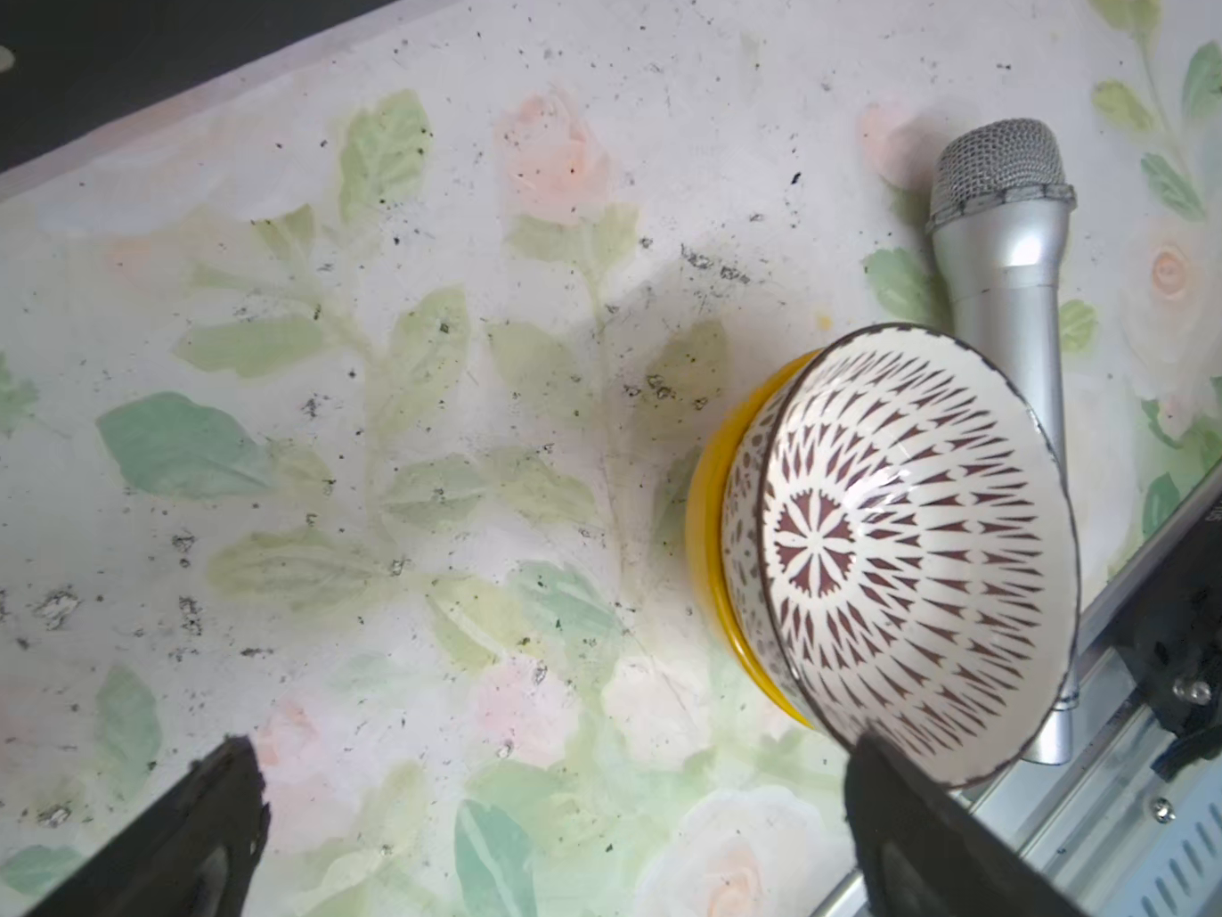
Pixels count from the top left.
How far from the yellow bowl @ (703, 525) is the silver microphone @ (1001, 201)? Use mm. 175 mm.
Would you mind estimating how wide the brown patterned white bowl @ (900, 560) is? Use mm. 117 mm.
